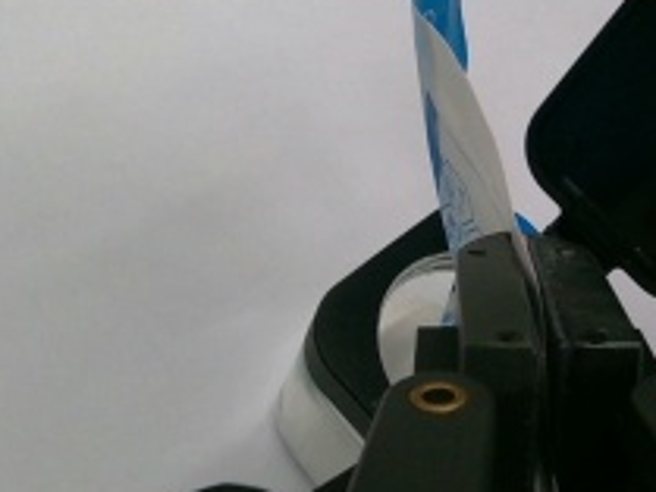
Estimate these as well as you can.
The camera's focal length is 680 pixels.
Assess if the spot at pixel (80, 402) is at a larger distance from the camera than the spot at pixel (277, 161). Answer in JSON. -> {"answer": false}
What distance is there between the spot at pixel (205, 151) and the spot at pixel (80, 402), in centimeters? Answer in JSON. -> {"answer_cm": 10.9}
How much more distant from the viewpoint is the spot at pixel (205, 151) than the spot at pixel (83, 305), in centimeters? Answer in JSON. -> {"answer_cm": 4.1}
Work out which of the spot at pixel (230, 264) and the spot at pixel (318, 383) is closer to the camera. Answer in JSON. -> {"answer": "spot at pixel (318, 383)"}
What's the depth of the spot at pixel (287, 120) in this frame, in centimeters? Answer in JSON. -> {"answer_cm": 30.4}
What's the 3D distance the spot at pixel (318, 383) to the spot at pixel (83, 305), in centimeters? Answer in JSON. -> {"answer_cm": 10.8}
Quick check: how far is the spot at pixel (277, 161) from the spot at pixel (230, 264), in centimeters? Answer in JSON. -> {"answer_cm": 5.3}
